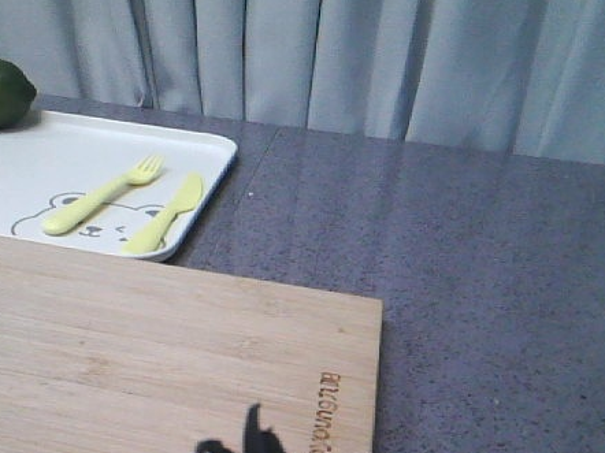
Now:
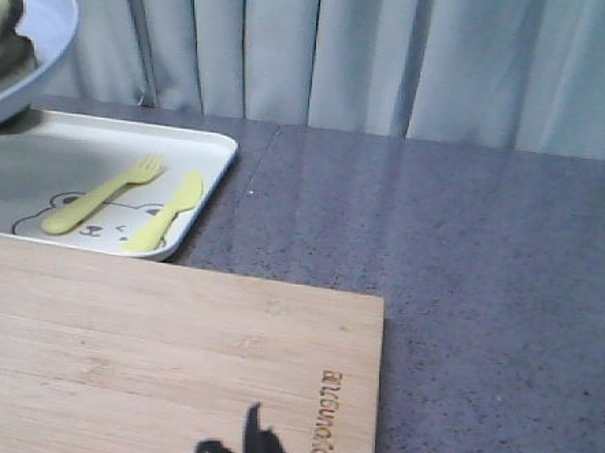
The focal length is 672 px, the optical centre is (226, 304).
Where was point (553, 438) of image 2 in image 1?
[550, 441]
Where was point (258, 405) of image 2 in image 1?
[257, 406]
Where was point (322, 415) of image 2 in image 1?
[320, 416]
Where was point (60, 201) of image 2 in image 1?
[60, 202]
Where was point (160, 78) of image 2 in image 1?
[161, 80]
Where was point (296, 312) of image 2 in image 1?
[295, 314]
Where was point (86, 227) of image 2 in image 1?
[86, 228]
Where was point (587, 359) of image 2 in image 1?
[585, 362]
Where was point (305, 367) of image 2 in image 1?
[304, 368]
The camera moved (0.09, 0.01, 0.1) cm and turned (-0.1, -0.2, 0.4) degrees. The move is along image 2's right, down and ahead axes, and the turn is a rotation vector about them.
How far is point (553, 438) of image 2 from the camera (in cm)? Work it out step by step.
Same point in image 1: (550, 441)
Lens distortion: small
Corrected for the turn = (550, 441) rotated by (0.1, 0.2, -0.4) degrees = (554, 438)
Parallax in x = 554 − 553 = 1 px, too small to triangulate
Depth by eye ≈ 34.4 cm
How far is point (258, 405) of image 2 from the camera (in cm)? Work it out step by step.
Same point in image 1: (257, 406)
Lens distortion: small
Corrected for the turn = (257, 406) rotated by (0.1, 0.2, -0.4) degrees = (260, 405)
Parallax in x = 260 − 258 = 2 px, too small to triangulate
Depth by eye ≈ 31.7 cm
